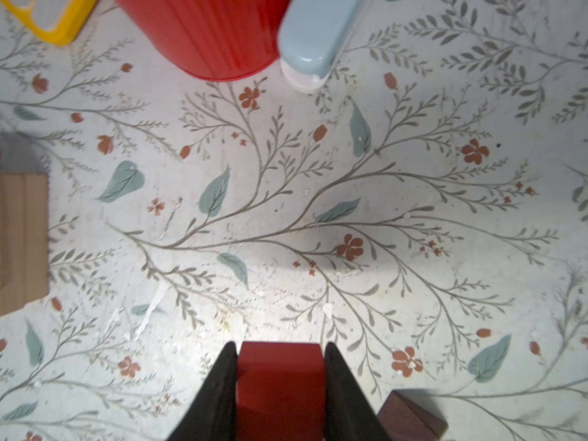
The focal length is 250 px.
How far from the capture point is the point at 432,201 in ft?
0.504

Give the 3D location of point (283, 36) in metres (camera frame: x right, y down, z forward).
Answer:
(-0.005, -0.080, 0.112)

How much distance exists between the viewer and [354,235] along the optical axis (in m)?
0.155

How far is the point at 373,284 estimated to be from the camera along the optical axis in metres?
0.157

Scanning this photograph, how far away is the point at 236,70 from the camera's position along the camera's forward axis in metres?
0.140

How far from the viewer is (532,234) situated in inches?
6.09

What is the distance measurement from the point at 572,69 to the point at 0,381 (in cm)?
40.8

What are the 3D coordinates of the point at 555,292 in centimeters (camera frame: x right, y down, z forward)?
(15.7, 4.0, 15.7)

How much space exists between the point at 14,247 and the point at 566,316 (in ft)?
1.080

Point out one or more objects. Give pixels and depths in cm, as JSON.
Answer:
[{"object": "smooth painted red cube", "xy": [279, 382], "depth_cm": 8.0}]

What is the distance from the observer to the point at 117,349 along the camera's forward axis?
0.160 meters

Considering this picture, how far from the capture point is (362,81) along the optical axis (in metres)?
0.149

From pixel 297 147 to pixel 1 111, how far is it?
19.5 cm

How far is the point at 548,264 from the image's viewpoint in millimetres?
156

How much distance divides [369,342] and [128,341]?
15.7 centimetres

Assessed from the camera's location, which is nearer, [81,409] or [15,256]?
[15,256]

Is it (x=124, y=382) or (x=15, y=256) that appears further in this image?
(x=124, y=382)
